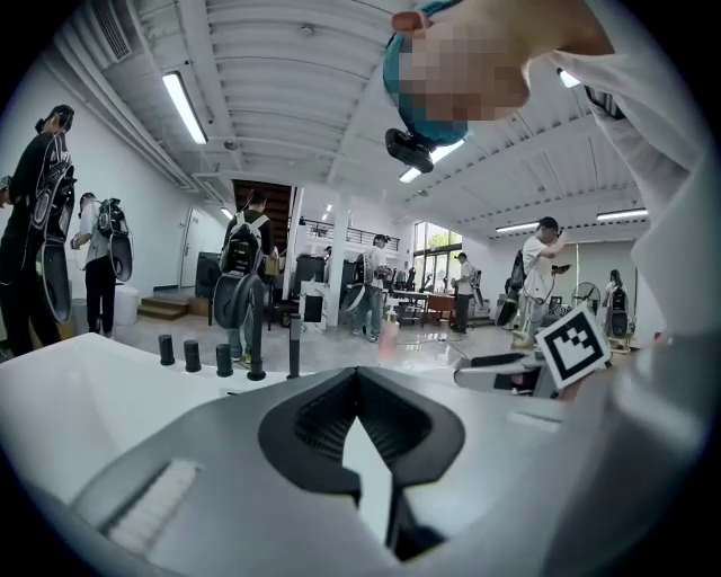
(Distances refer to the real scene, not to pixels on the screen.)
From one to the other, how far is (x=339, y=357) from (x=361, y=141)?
299.8 cm

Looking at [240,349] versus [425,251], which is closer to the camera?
[240,349]

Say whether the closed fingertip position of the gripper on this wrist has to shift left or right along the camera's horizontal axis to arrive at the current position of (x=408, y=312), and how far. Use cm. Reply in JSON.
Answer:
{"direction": "right", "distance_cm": 124.2}

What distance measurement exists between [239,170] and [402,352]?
13.559 ft

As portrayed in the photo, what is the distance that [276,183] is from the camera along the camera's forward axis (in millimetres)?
2859

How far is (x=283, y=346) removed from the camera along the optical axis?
2.005 m

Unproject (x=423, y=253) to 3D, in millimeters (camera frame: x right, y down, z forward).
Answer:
(2043, -1023, 5086)

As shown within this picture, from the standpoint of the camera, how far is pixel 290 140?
2.007 m

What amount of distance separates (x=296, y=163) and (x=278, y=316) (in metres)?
2.833

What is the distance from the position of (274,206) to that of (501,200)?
200.07 inches

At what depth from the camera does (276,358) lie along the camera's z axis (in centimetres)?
166.0

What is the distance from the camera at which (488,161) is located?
1.810 metres

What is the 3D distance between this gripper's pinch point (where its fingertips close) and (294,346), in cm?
39.1

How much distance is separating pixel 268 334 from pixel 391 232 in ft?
15.389

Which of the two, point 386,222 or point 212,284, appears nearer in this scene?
point 212,284

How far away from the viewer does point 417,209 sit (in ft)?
12.680

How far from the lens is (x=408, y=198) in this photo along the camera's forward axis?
3.639 m

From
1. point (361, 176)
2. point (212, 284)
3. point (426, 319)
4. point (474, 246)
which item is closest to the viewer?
point (212, 284)

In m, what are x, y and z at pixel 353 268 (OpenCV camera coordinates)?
(-0.102, -0.362, 3.638)

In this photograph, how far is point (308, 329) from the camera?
2.681m

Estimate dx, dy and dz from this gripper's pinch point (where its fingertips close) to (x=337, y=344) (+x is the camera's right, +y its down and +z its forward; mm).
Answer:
(-301, 790, 2236)

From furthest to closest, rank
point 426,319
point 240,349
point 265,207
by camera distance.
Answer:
1. point 426,319
2. point 265,207
3. point 240,349

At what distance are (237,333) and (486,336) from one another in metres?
4.556

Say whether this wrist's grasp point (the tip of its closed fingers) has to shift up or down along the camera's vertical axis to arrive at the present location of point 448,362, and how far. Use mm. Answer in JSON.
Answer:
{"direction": "down", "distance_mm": 978}

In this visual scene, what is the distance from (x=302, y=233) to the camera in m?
4.316

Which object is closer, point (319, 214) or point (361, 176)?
point (361, 176)

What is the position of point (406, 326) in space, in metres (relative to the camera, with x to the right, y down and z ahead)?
(1.104, 0.936, 3.751)
